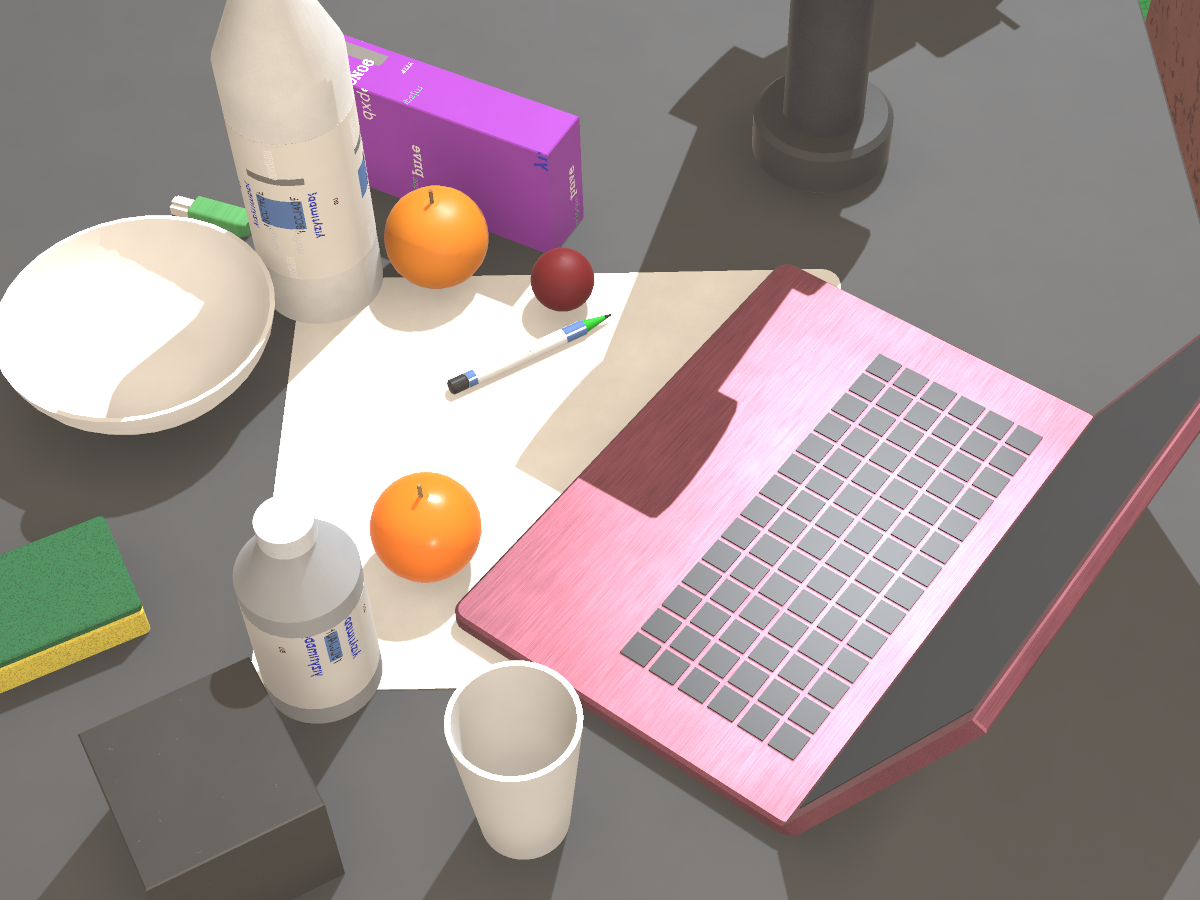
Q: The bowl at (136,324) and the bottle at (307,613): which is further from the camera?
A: That would be the bowl.
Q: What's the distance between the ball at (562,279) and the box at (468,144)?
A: 10.7 centimetres
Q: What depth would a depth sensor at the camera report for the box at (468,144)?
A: I'd estimate 117.6 centimetres.
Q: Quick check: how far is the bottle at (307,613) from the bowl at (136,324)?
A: That's roughly 33.4 centimetres.
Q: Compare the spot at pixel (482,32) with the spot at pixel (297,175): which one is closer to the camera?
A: The spot at pixel (297,175), it seems.
